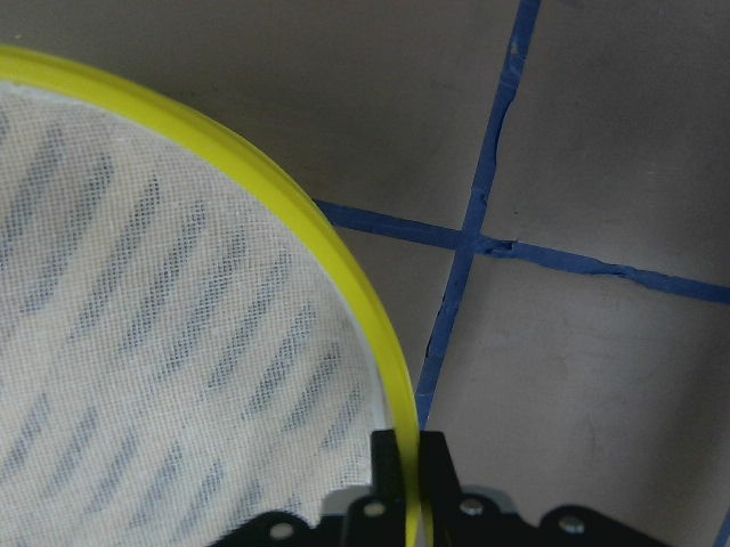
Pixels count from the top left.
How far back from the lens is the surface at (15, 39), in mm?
203

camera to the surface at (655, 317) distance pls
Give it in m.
0.295

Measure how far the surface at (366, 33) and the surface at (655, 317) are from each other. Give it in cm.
21.6

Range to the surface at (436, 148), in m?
0.247

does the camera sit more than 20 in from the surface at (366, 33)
No

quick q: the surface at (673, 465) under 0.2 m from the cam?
No

